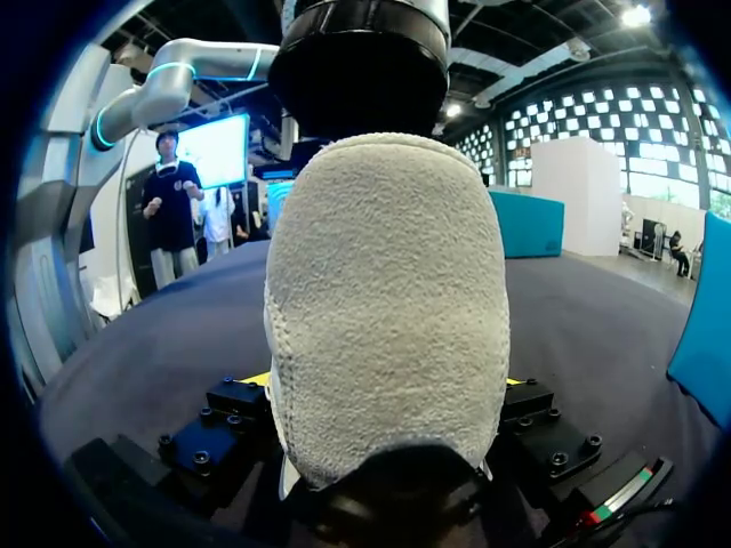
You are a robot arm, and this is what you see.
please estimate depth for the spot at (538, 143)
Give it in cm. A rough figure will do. Approximately 396 cm.
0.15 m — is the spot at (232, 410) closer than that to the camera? Yep.
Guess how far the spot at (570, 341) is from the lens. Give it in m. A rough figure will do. Approximately 0.16 m.
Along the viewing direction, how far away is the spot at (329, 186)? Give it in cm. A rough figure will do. Approximately 5 cm.
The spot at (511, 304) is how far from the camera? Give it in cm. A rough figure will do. Approximately 25 cm.
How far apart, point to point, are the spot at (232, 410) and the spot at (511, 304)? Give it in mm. Approximately 280 mm.
